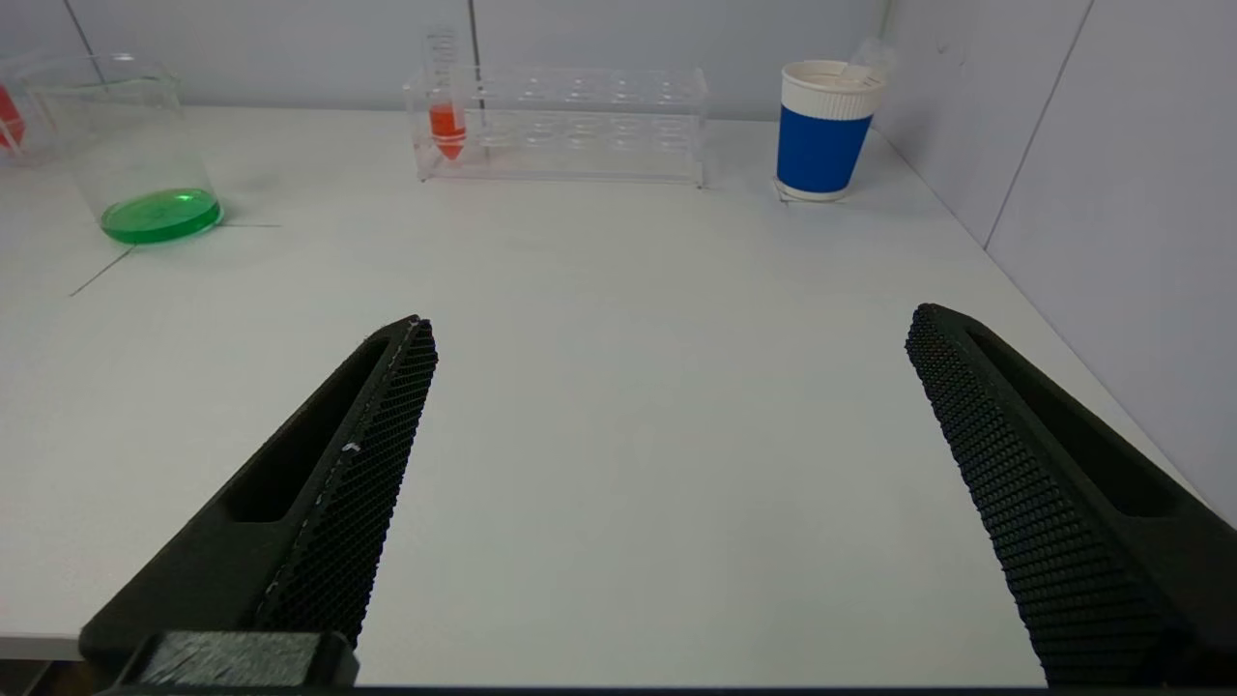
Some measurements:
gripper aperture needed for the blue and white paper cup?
Approx. 6.3 centimetres
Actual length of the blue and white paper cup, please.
Approx. 11.0 centimetres
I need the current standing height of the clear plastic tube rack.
Approx. 6.3 centimetres
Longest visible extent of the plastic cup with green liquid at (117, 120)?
Approx. 13.6 centimetres
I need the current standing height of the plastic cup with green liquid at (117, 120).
Approx. 10.3 centimetres
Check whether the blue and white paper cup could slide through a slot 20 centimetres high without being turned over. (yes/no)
Yes
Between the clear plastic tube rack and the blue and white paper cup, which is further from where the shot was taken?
The clear plastic tube rack
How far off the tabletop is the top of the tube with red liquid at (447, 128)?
Approx. 7.5 centimetres
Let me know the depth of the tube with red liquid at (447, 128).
Approx. 50.6 centimetres
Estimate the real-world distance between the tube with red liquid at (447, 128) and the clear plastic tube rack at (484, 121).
Approx. 8.1 centimetres
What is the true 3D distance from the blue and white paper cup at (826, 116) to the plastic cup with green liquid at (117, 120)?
Approx. 46.5 centimetres
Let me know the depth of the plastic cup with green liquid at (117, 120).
Approx. 38.2 centimetres
